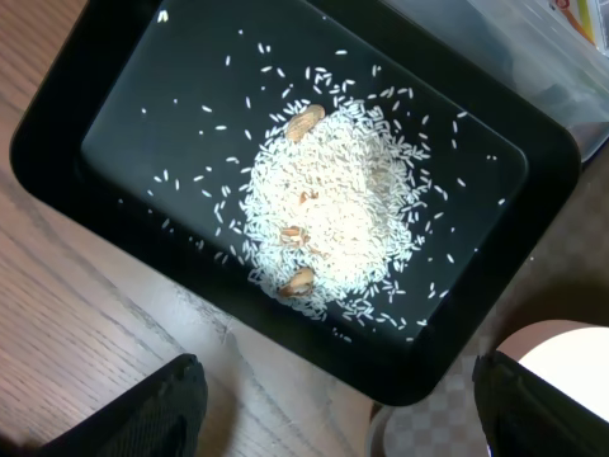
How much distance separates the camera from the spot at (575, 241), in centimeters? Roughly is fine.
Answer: 26 centimeters
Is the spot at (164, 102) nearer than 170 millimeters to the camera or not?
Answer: nope
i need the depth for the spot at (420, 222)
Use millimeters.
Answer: 262 millimeters
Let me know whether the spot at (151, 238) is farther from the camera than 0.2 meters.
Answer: yep
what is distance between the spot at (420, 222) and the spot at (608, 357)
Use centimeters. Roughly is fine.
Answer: 13 centimeters
